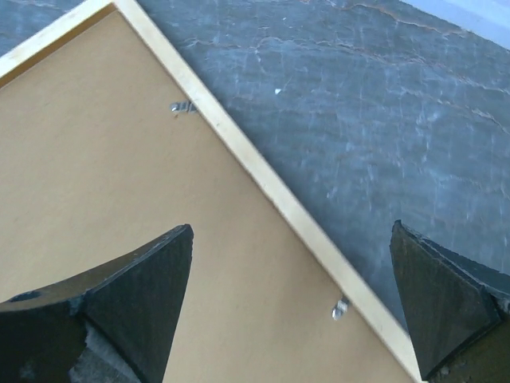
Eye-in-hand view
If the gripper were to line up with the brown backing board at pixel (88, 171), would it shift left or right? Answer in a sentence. Relative to my fingers, the brown backing board is on my left.
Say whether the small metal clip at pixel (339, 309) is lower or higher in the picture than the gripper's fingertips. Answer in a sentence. In the picture, the small metal clip at pixel (339, 309) appears lower than the gripper's fingertips.
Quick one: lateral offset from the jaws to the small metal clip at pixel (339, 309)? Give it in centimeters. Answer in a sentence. Centering the tool tip on the small metal clip at pixel (339, 309) calls for a sideways translation of 3.4 centimetres to the right.
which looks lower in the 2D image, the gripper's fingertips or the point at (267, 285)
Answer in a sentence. The point at (267, 285) is lower in the 2D image.
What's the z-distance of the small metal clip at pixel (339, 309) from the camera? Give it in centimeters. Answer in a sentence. Looking through the camera, the small metal clip at pixel (339, 309) is about 24.4 centimetres away.
